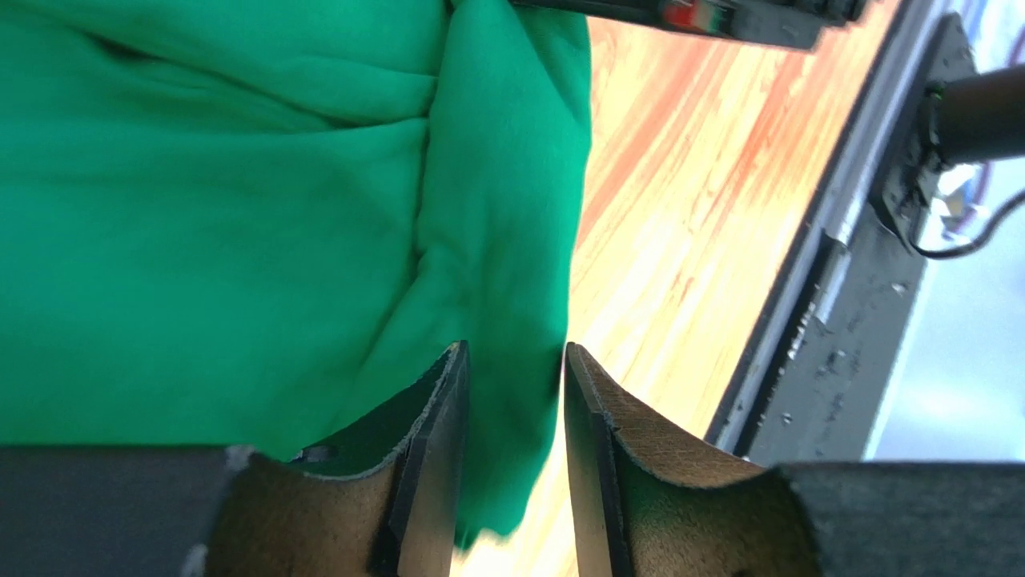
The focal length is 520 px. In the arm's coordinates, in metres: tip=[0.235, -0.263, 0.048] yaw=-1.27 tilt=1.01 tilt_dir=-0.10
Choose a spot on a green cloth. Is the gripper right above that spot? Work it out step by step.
Green cloth: at (293, 183)
Where the gripper would land: (453, 347)
Gap right in the picture ≈ -0.054 m
Gap up in the picture ≈ 0.051 m
Picture right, in the arm's axes = (cos(yaw), sin(yaw)) = (cos(-1.27), sin(-1.27)) = (0.296, -0.955)
Picture up, in the arm's axes = (-sin(yaw), cos(yaw)) = (0.955, 0.296)
Move = gap right × picture right + gap up × picture up = -0.054 × (0.296, -0.955) + 0.051 × (0.955, 0.296) = (0.033, 0.067) m
Target = tip + move = (0.235, -0.263) + (0.033, 0.067) = (0.268, -0.196) m
Length of the move = √(0.033² + 0.067²) = 0.075 m
Lined up (within 0.02 m)? 0.075 ≥ 0.02, so no
